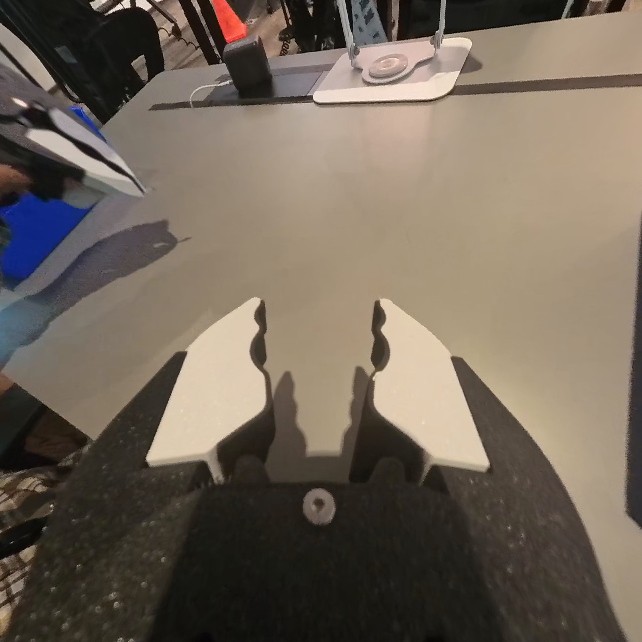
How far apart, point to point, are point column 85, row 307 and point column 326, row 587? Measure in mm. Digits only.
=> 464
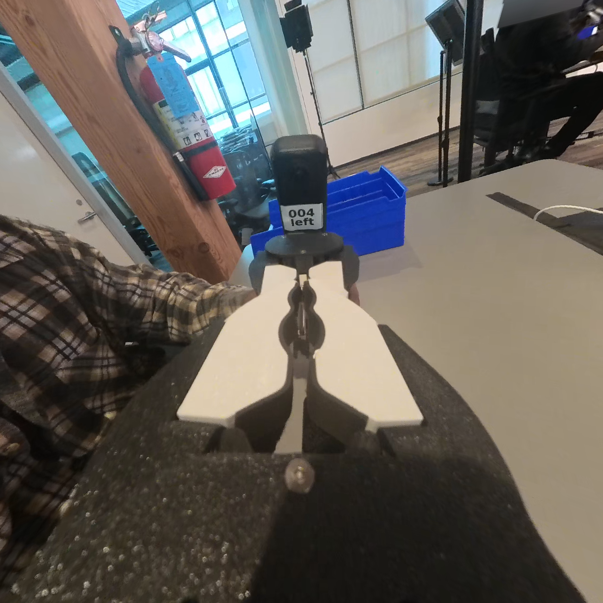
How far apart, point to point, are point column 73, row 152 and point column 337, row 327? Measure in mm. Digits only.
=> 4391
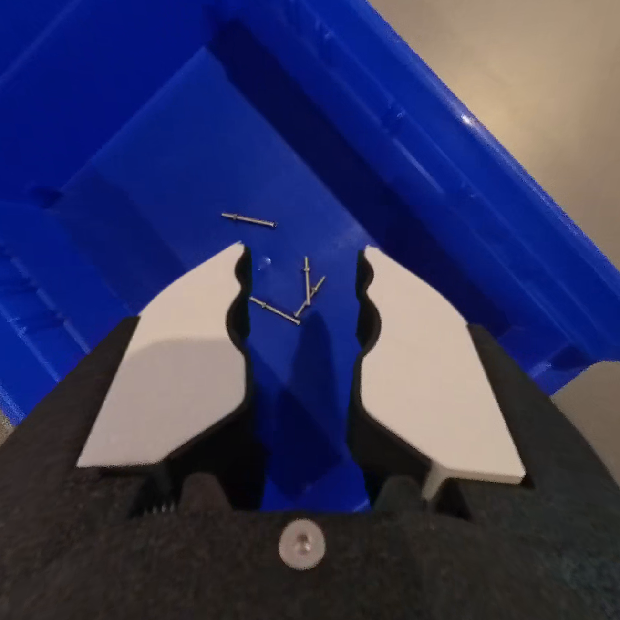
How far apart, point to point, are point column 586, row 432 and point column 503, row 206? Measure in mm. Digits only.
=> 171
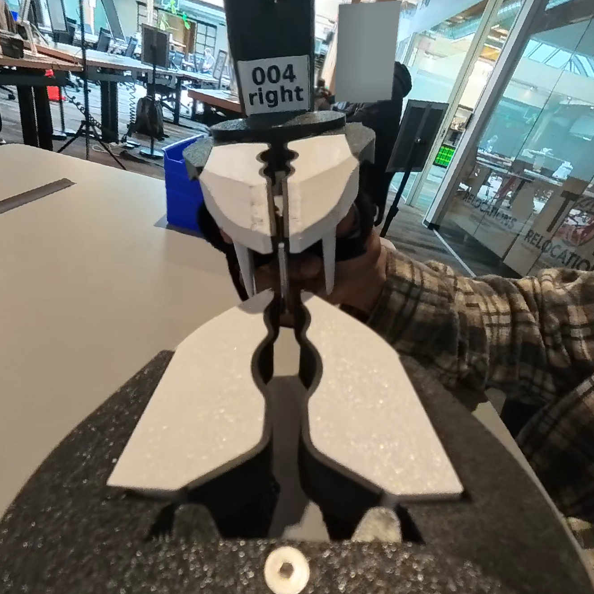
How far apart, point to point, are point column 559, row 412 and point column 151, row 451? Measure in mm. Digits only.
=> 409
